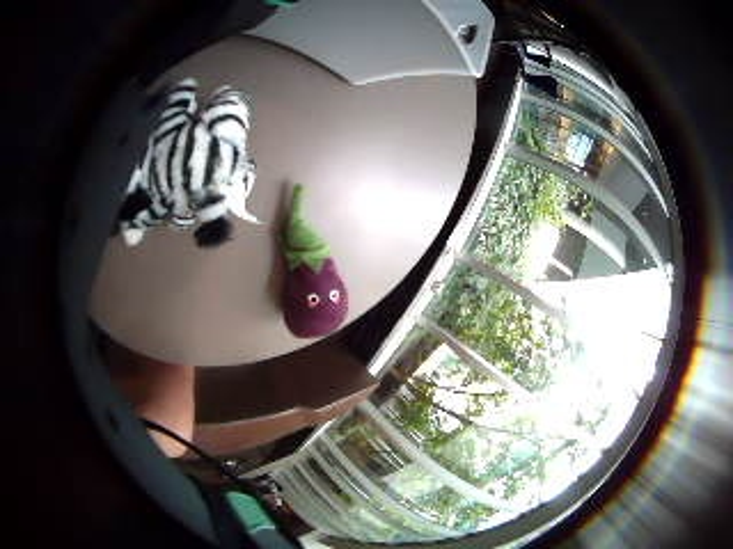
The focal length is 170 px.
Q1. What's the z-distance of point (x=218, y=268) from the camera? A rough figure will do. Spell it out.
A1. six inches

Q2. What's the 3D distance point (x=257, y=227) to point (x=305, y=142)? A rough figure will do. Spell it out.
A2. four inches

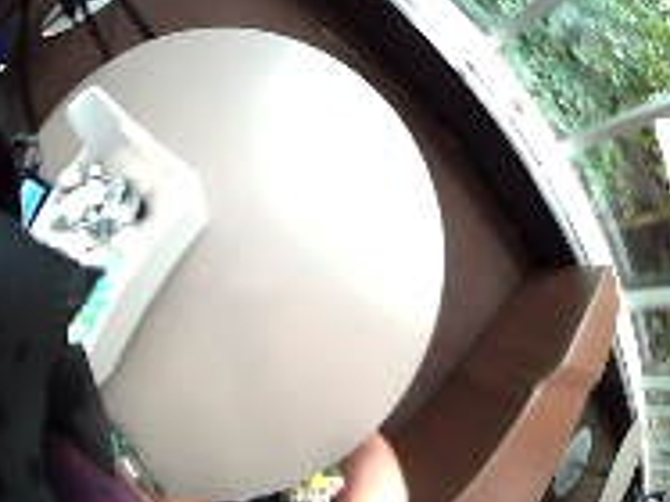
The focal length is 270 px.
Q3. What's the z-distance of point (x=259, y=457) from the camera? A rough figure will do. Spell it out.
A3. fifteen inches

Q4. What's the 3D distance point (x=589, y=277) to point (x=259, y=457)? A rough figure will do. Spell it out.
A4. fifty-one inches

